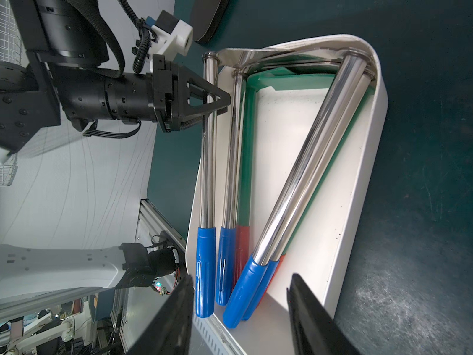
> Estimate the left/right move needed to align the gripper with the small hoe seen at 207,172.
0.039 m to the left
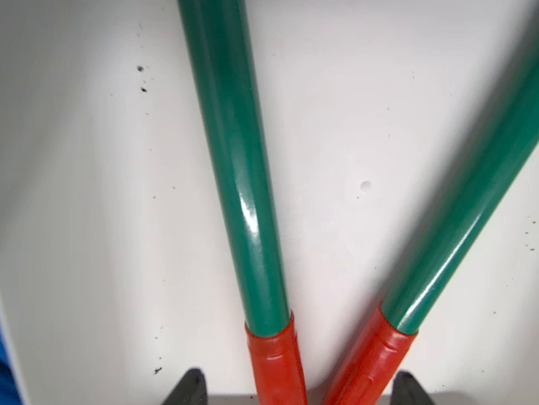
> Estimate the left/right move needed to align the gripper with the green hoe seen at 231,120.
0.022 m to the left
